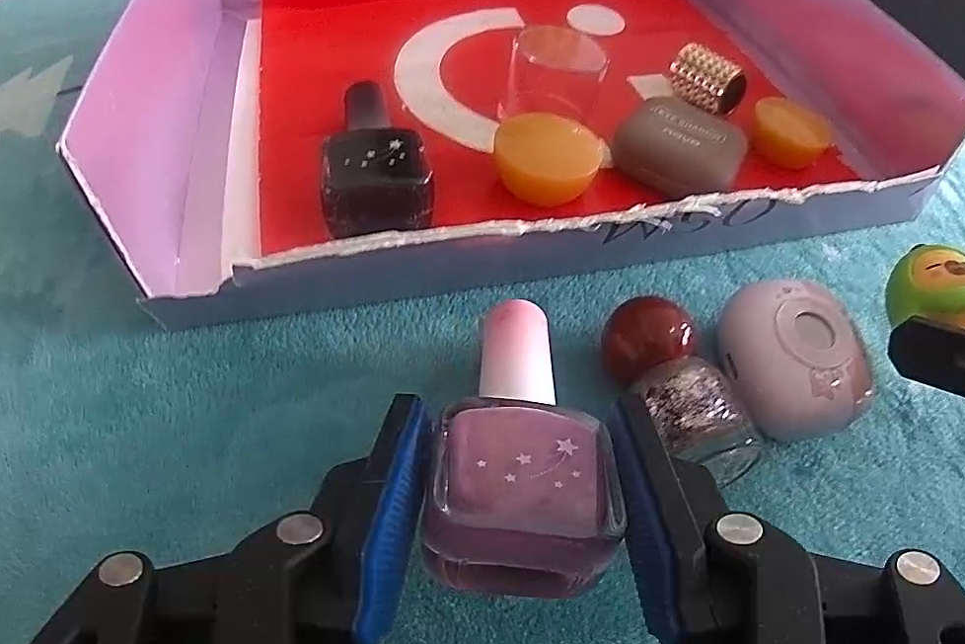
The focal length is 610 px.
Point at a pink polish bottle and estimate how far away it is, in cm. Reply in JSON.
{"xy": [521, 497], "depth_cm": 10.2}
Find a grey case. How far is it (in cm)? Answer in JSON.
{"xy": [679, 149], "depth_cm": 21.3}
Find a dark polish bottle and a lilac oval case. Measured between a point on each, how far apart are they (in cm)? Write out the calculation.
Dark polish bottle: at (378, 164), depth ≈ 17.9 cm
Lilac oval case: at (797, 363), depth ≈ 15.0 cm
Gap in the image plane ≈ 13.0 cm
Depth gap = 17.9 − 15.0 = 2.9 cm
Distance = √(gap in the image plane² + depth gap²) = √(13.0² + 2.9²) = 13.3 cm
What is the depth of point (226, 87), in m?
0.24
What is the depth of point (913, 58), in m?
0.23
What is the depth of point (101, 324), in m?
0.15
